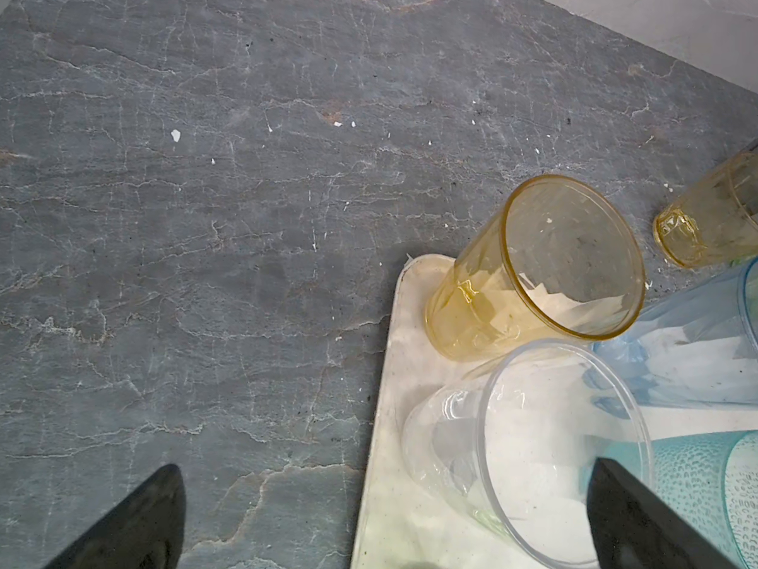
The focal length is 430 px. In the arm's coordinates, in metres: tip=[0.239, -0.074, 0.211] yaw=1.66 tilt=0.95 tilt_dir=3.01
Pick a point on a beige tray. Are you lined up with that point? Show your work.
Beige tray: at (413, 535)
Spot straight below the gripper: (297, 478)
Offset right in the picture ~ 0.075 m
Offset up in the picture ~ -0.032 m
Picture right, in the arm's axes = (cos(yaw), sin(yaw)) = (cos(1.66), sin(1.66)) = (-0.089, 0.996)
Picture up, in the arm's axes = (-sin(yaw), cos(yaw)) = (-0.996, -0.089)
Move = offset right * picture right + offset up * picture up = 0.075 * (-0.089, 0.996) + (-0.032) * (-0.996, -0.089) = (0.025, 0.078) m
New position = tip + move = (0.239, -0.074) + (0.025, 0.078) = (0.264, 0.004) m
Length of the move = sqrt(0.025**2 + 0.078**2) = 0.082 m
Lined up (within 0.02 m)? 0.082 >= 0.02, so no
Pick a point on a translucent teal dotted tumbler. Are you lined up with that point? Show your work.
Translucent teal dotted tumbler: at (741, 485)
Spot straight below the gripper: (297, 478)
Offset right in the picture ~ 0.215 m
Offset up in the picture ~ -0.004 m
Picture right, in the arm's axes = (cos(yaw), sin(yaw)) = (cos(1.66), sin(1.66)) = (-0.089, 0.996)
Picture up, in the arm's axes = (-sin(yaw), cos(yaw)) = (-0.996, -0.089)
Move = offset right * picture right + offset up * picture up = 0.215 * (-0.089, 0.996) + (-0.004) * (-0.996, -0.089) = (-0.015, 0.214) m
New position = tip + move = (0.239, -0.074) + (-0.015, 0.214) = (0.224, 0.140) m
Length of the move = sqrt((-0.015)**2 + 0.214**2) = 0.215 m
Lined up (within 0.02 m)? 0.215 >= 0.02, so no
